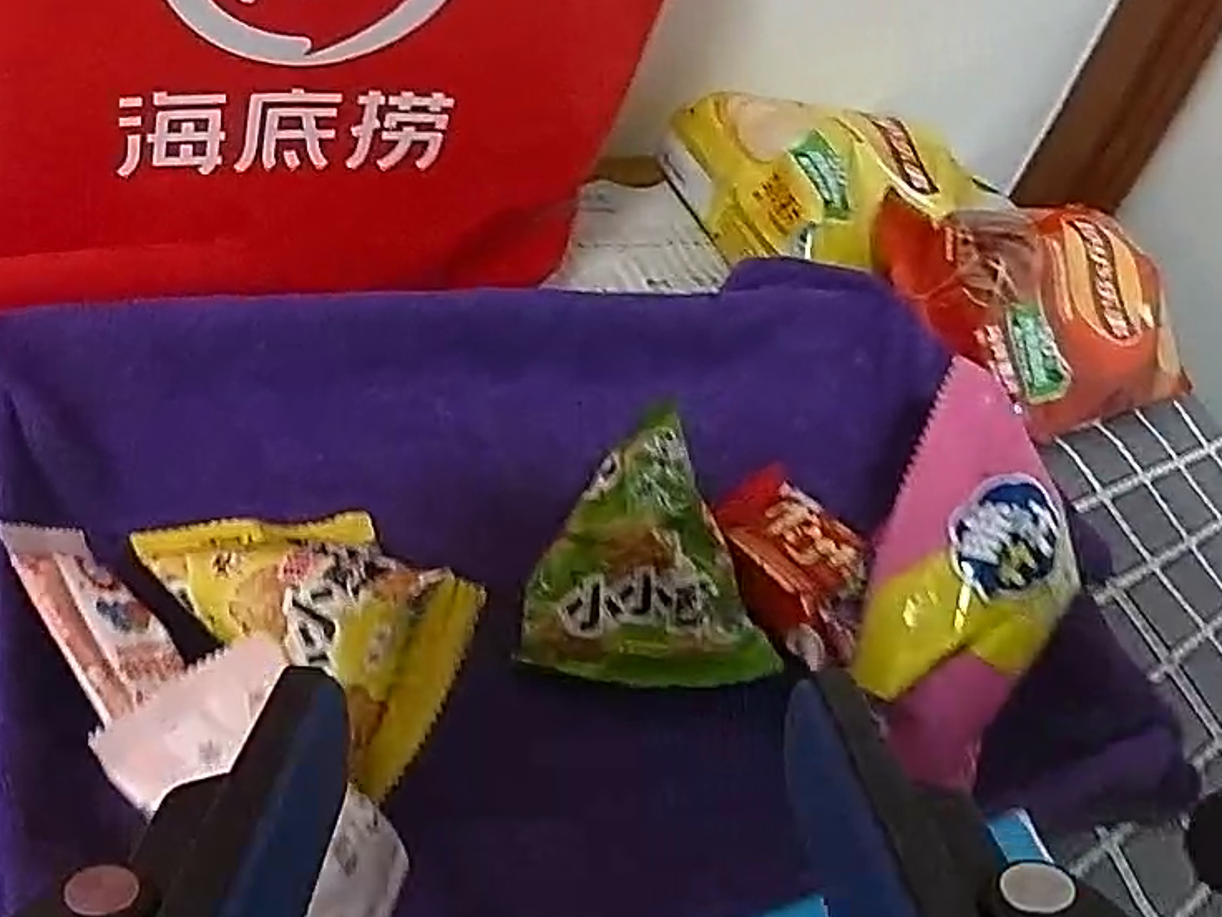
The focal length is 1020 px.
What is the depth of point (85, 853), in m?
0.18
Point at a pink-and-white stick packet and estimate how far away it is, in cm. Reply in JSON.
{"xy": [80, 625], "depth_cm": 20.8}
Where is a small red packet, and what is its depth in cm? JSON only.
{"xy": [794, 567], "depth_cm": 30.1}
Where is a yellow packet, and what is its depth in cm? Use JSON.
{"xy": [321, 608], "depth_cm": 21.7}
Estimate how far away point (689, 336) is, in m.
0.36
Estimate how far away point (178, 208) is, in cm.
27.4
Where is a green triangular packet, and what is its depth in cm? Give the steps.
Pixel: (645, 592)
Edge pixels: (521, 621), (721, 537)
Size in the image = √((721 - 521)² + (621 - 537)²) = 217 px
Physical size ≈ 5.9 cm
Distance = focal length · physical size / size in the image = 1020 · 5.9 / 217 = 27.7 cm
